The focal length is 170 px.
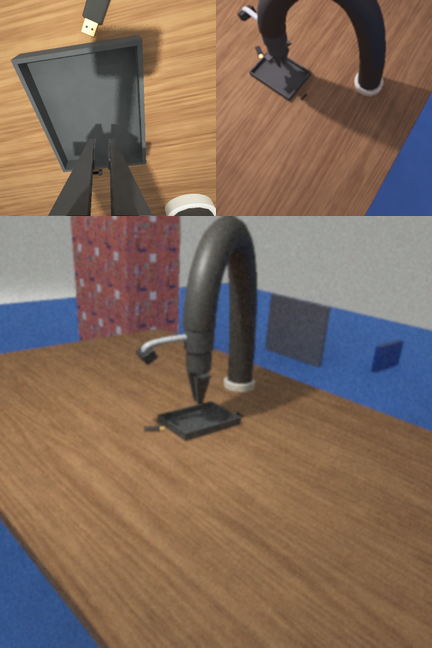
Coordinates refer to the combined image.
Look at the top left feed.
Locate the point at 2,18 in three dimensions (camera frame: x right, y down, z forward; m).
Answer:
(-0.095, -0.079, 0.150)

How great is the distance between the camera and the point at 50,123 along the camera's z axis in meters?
0.206

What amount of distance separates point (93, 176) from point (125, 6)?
24.5 centimetres

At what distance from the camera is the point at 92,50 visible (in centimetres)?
14.6

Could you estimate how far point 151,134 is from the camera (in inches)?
8.98

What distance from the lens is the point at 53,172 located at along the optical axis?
0.272m

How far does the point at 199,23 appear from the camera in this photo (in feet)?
0.503

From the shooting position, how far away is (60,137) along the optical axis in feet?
0.738

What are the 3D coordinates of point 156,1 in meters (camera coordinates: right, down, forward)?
(0.041, -0.091, 0.144)

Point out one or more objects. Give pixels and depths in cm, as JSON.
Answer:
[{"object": "USB stick", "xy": [93, 15], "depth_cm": 14.2}, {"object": "tray", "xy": [89, 98], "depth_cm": 19.2}, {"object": "bolt", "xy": [99, 172], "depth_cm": 26.3}]

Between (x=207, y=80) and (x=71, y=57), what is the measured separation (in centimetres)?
14.7

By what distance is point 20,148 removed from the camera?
9.47 inches

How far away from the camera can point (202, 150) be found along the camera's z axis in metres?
0.246
